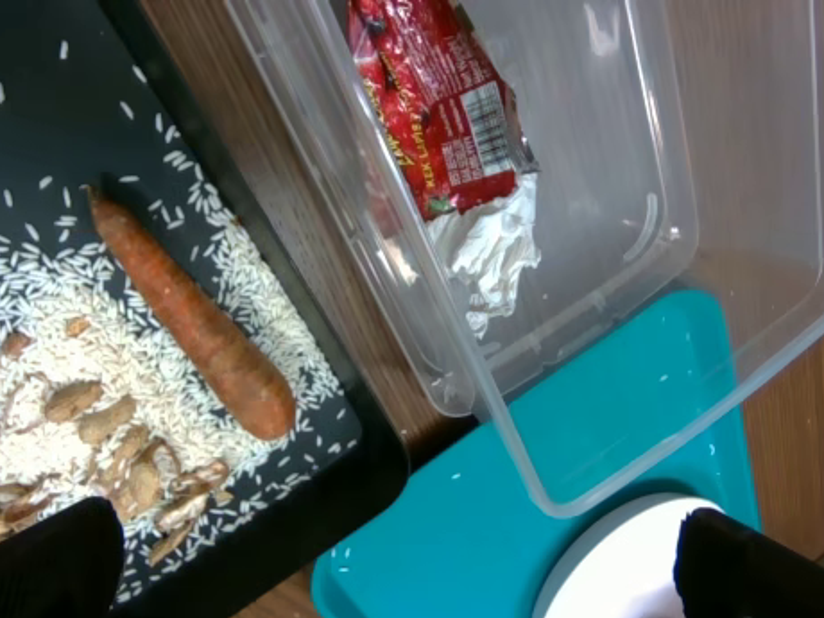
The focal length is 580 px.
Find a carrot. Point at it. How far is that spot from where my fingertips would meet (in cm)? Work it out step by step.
Where the fingertips would meet: at (395, 530), depth ≈ 9.5 cm
Carrot: at (239, 369), depth ≈ 24.4 cm
Forward = object depth − fingertip depth = 24.4 − 9.5 = 14.9 cm
Right of the fingertips ≈ -6.7 cm
Down from the fingertips ≈ -1.5 cm
Total distance = √(forward² + right² + down²) = √(14.9² + (-6.7)² + (-1.5)²) = 16.4 cm
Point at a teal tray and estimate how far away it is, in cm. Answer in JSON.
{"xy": [429, 581], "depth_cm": 36.5}
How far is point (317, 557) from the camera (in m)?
0.29
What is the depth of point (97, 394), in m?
0.24
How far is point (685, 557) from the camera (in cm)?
9.3
